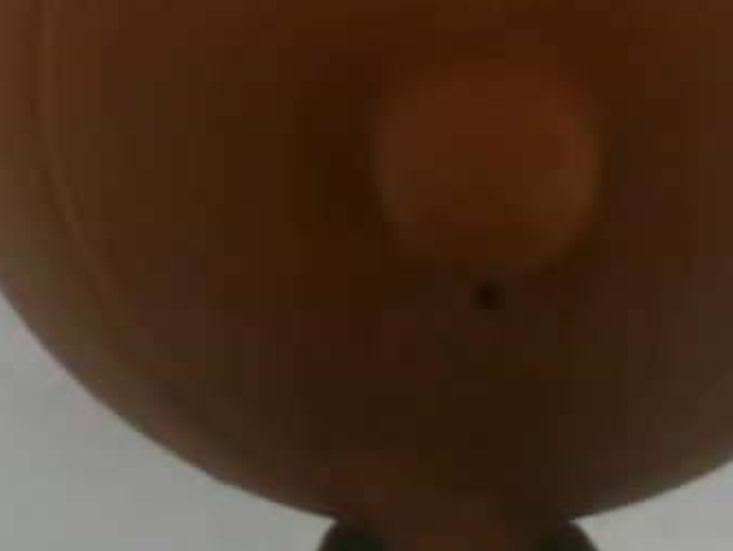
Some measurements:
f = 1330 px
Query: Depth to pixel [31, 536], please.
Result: 196 millimeters
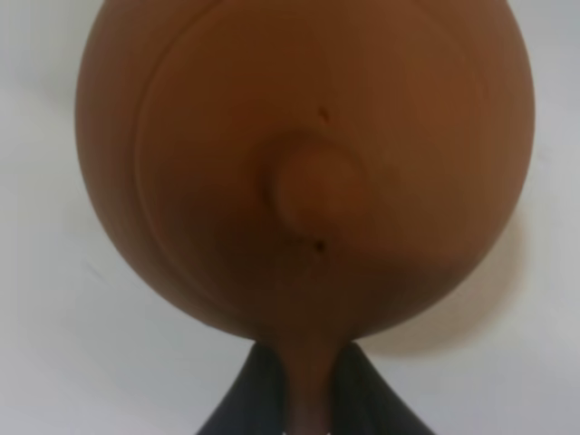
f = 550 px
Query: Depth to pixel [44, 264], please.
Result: 305 millimeters
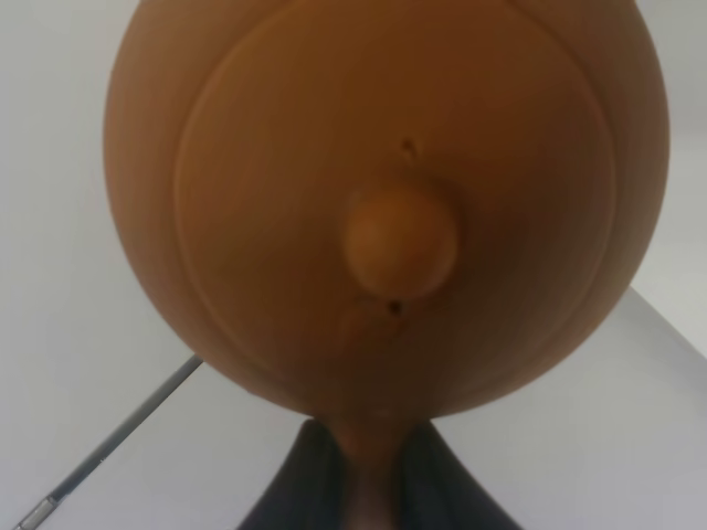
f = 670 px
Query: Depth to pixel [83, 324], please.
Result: 213 millimeters
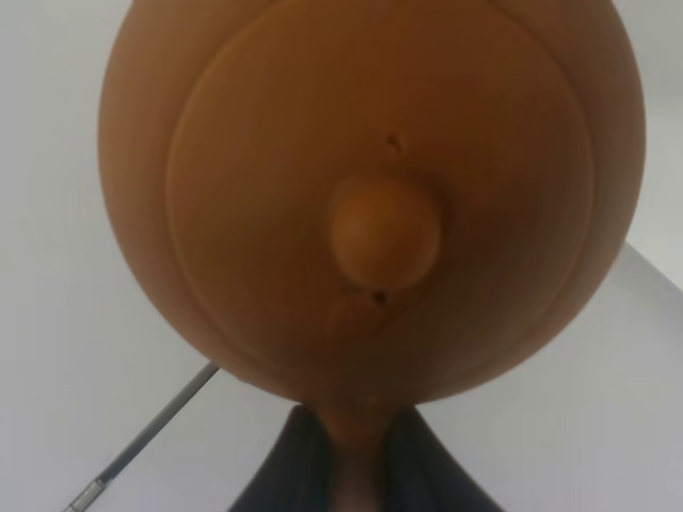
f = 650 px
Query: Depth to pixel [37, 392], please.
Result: 209 millimeters
